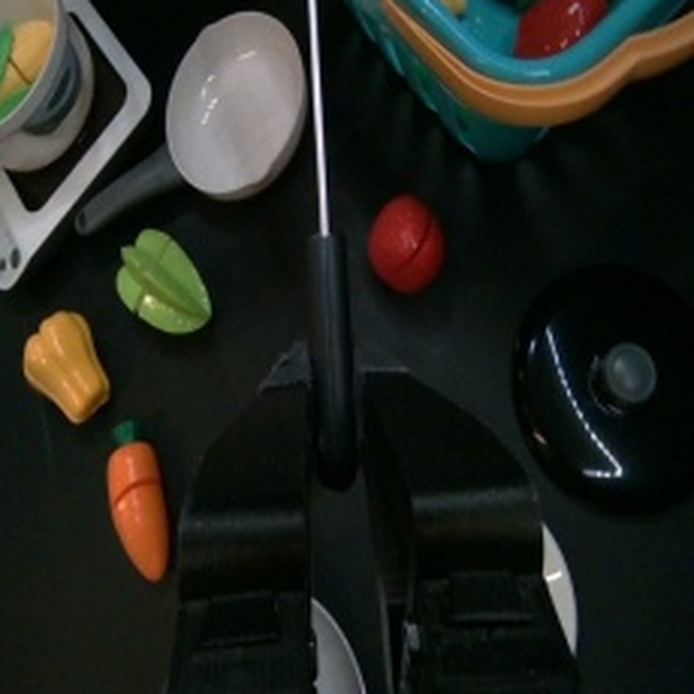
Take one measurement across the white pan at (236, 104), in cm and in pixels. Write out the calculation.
Real size ≈ 10.5 cm
Edges: (167, 118), (268, 185)
Size in the image = √((268 - 167)² + (185 - 118)²) = 121 px
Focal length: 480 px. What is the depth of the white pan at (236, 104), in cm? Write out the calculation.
Depth = focal length × real size / size in the image = 480 × 10.5 / 121 = 41.7 cm
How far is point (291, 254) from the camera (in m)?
0.38
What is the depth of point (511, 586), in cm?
7.0
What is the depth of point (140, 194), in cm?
40.1
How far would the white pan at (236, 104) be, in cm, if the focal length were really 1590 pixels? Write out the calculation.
Depth = focal length × real size / size in the image = 1590 × 10.5 / 121 = 138.0 cm
